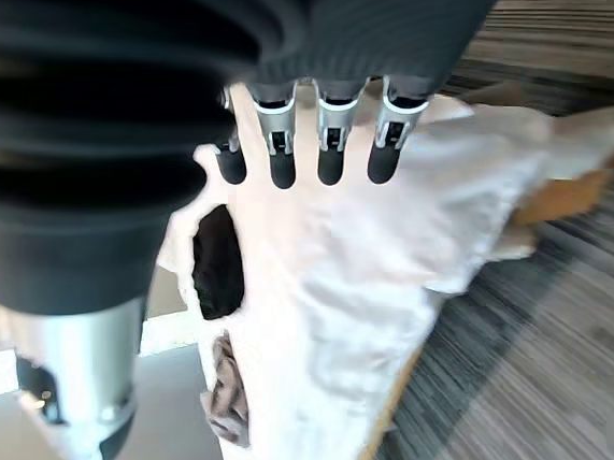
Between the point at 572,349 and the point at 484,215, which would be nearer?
the point at 484,215

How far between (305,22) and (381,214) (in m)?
0.29

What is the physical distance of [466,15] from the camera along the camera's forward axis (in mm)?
69

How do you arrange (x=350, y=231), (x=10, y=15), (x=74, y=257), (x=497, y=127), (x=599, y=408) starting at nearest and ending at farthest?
(x=10, y=15) → (x=74, y=257) → (x=497, y=127) → (x=350, y=231) → (x=599, y=408)

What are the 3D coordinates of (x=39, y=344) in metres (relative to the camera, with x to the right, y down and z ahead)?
(-0.055, 0.024, 0.066)

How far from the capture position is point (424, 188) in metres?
0.33

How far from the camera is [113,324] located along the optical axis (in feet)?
0.23

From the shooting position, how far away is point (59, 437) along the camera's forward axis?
76 millimetres

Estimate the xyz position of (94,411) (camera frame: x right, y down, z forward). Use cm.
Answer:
(-5.0, 4.3, 7.6)

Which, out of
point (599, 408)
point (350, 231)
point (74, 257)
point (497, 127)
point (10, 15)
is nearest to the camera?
point (10, 15)

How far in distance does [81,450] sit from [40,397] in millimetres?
20

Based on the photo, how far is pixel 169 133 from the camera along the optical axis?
0.188ft

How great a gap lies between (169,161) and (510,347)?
0.95m

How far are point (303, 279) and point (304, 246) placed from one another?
1.92 inches

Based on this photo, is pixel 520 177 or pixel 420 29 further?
pixel 520 177

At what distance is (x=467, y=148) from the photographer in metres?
0.31

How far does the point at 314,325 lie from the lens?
18.35 inches

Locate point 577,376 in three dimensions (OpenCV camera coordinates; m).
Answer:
(0.532, 0.290, 0.705)

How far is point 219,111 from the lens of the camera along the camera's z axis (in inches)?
2.55

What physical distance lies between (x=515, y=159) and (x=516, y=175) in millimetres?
18

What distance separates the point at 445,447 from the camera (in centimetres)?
108.2

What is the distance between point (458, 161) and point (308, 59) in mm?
279

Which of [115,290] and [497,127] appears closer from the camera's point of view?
[115,290]
